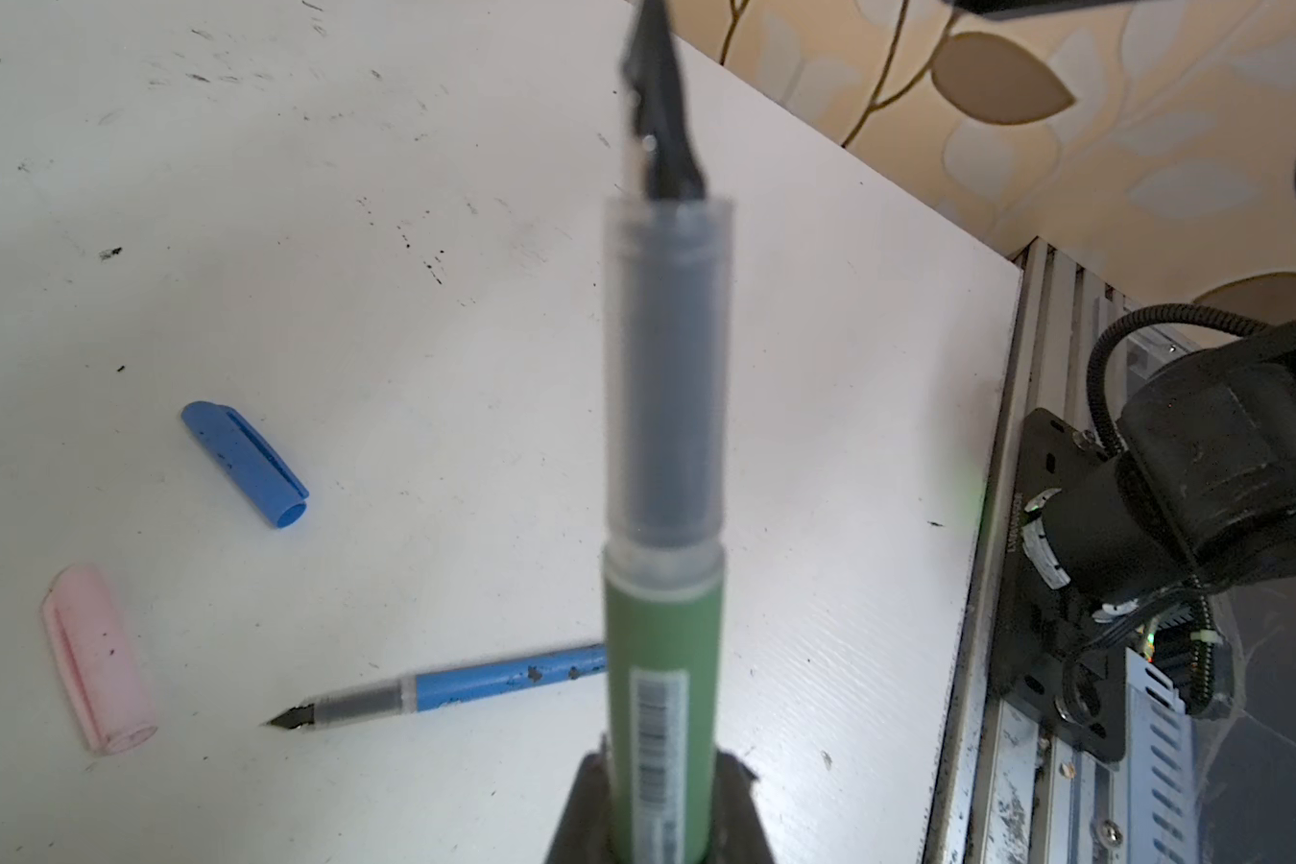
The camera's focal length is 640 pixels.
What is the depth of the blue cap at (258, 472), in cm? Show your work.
Actual size ≈ 6.1 cm
Edge pixels: (197, 401), (299, 518)
Size in pixels = √((299 − 197)² + (518 − 401)²) = 155 px
Depth = focal length × actual size / size in pixels = 640 × 6.1 / 155 = 25.2 cm
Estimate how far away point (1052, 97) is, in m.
0.507
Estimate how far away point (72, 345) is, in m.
0.255
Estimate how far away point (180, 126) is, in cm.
32.6
